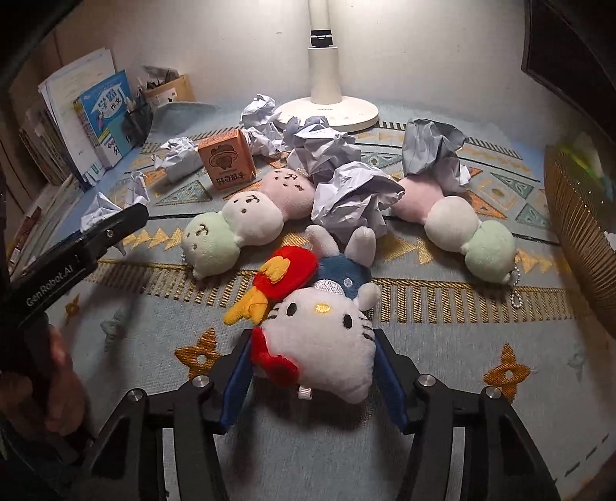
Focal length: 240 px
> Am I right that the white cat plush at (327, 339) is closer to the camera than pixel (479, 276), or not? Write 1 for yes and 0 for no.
1
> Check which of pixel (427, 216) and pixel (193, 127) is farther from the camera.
pixel (193, 127)
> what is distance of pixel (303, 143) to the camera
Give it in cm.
15.9 centimeters
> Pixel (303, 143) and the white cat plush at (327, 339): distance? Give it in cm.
14.0 centimeters
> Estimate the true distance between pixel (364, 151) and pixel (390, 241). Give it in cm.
13.5 centimeters
